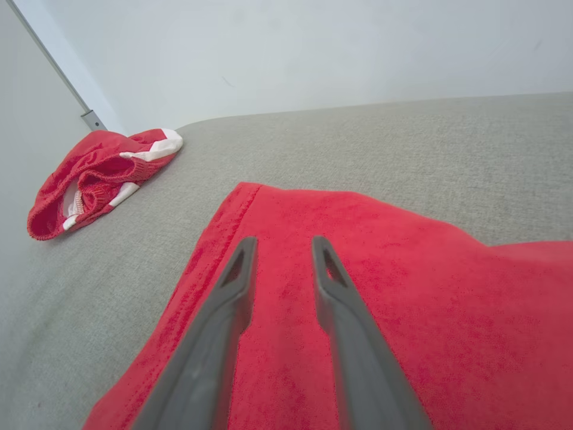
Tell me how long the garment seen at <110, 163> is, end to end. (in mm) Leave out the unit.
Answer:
212
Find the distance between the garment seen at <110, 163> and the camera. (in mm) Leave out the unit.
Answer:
350
